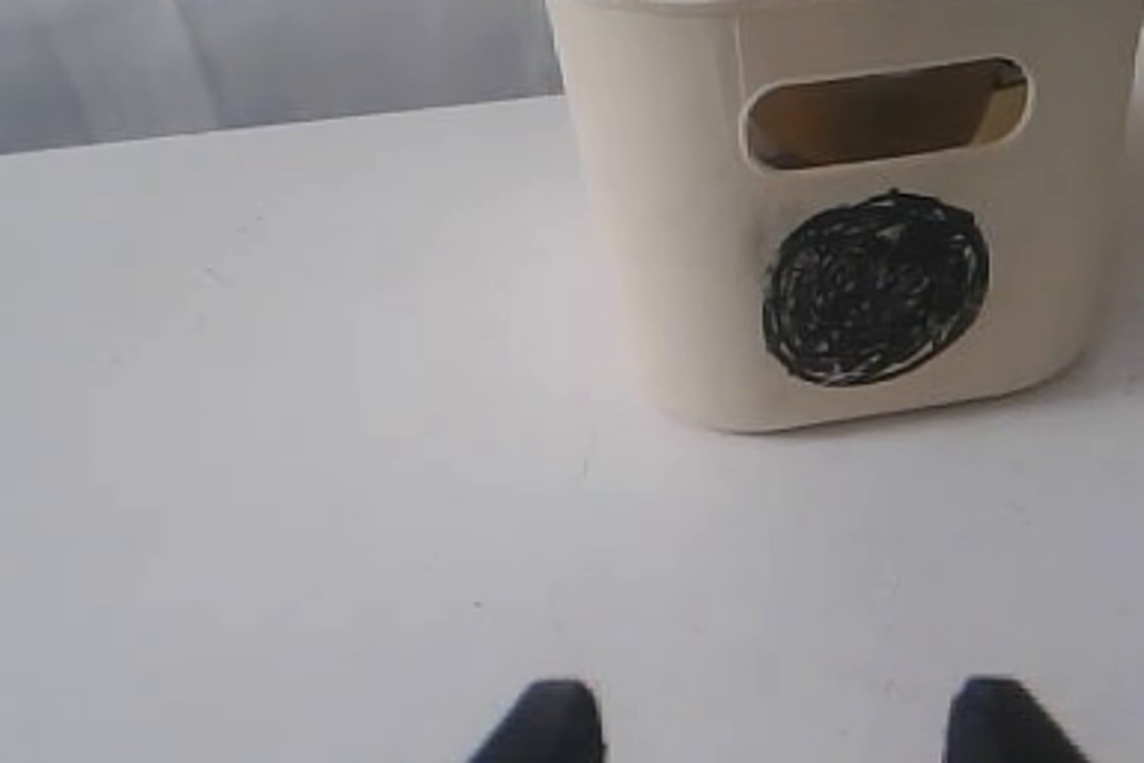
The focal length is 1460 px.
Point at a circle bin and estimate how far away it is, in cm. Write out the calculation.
Pixel: (832, 132)
Opposite edges: (575, 133), (1132, 55)
Apparent size = √((1132 − 575)² + (133 − 55)²) = 562 px
Physical size ≈ 15.8 cm
Depth = focal length × physical size / apparent size = 1460 × 15.8 / 562 = 41.0 cm
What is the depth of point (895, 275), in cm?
42.3
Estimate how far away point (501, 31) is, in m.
0.742
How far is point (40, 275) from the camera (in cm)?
58.5
